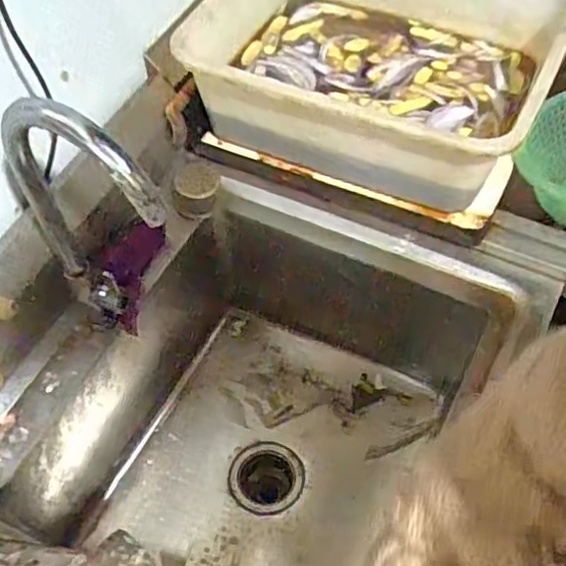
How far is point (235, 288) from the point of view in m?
0.96

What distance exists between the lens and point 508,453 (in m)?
0.39

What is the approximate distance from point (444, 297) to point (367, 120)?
243 millimetres

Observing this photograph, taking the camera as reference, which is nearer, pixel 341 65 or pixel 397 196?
pixel 397 196

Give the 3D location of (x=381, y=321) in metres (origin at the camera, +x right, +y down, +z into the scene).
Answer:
(0.142, 0.060, 0.925)

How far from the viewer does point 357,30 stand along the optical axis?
38.33 inches

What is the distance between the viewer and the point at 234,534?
0.85 m

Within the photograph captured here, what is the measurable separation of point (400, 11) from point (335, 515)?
2.339ft

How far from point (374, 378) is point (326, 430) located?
113 mm

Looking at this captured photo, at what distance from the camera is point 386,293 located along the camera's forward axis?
87.5 cm

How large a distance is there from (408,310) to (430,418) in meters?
0.19

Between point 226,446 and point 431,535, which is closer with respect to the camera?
point 431,535

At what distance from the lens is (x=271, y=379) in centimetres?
101.2

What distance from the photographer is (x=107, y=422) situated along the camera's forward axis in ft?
2.75

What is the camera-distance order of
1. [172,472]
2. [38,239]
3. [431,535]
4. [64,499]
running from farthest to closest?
[172,472] → [64,499] → [38,239] → [431,535]

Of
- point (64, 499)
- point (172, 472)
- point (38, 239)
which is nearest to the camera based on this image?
point (38, 239)

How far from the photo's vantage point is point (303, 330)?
3.391ft

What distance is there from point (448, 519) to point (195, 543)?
560 millimetres

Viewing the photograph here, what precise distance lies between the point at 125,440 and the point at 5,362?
0.25 metres

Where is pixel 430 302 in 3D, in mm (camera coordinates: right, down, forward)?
(193, 30, 841)

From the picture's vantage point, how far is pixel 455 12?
3.054ft

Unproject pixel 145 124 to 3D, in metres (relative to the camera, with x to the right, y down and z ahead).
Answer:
(-0.175, -0.195, 0.852)
